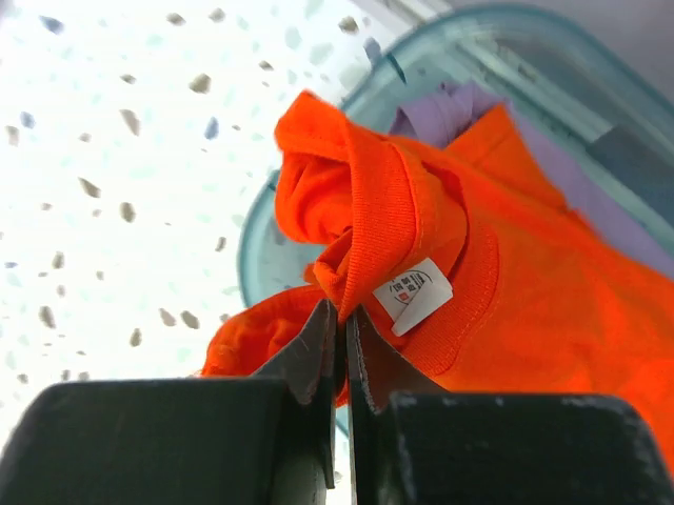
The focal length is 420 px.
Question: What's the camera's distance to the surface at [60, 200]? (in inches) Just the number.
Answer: 15.1

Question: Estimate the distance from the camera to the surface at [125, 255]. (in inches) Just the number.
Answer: 14.8

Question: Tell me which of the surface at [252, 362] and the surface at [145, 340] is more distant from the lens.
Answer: surface at [145, 340]

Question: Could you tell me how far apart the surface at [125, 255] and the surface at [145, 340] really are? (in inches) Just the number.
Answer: 3.2

